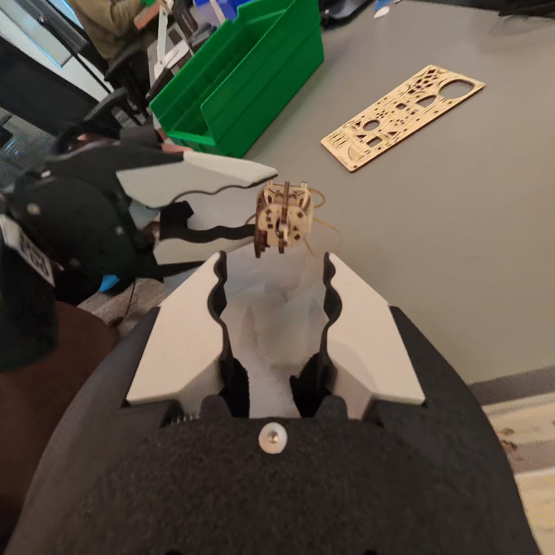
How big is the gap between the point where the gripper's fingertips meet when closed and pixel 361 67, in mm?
421

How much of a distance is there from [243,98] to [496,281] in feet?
1.325

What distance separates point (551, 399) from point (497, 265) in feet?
0.397

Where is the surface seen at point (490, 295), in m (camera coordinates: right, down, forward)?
(0.165, 0.014, 0.180)

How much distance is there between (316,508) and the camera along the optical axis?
0.133ft

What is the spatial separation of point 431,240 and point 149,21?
2023 mm

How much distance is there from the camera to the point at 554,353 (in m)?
0.152

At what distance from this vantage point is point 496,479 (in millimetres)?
47

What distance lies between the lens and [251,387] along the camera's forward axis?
0.758 feet

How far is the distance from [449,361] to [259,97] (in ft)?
1.454

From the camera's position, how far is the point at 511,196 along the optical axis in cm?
20.3

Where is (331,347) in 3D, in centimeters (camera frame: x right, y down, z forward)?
(1.7, 2.2, 7.4)

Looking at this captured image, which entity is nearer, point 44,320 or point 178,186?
point 44,320

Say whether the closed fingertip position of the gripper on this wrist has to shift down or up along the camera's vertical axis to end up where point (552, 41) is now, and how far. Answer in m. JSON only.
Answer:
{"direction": "up", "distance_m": 0.238}

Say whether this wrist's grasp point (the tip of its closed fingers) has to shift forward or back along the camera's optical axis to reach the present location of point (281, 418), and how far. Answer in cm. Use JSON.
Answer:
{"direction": "back", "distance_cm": 10.0}

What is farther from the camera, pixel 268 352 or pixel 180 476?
pixel 268 352

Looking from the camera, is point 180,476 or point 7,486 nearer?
point 180,476

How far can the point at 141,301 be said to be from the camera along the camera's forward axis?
1.494 m

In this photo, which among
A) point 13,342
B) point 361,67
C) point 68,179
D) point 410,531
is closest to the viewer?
point 410,531

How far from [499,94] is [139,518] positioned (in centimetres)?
41.2

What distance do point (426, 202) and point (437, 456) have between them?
0.245m

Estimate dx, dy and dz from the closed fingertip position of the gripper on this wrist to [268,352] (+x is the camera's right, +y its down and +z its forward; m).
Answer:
(-0.008, 0.092, 0.086)

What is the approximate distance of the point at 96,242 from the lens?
15.9 cm

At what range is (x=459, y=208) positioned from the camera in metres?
0.218

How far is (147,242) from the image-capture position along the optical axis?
6.98 inches

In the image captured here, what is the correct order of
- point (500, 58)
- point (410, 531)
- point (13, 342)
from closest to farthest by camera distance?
point (410, 531) < point (13, 342) < point (500, 58)

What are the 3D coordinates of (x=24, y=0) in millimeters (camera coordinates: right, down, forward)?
(-1216, -1330, 1118)
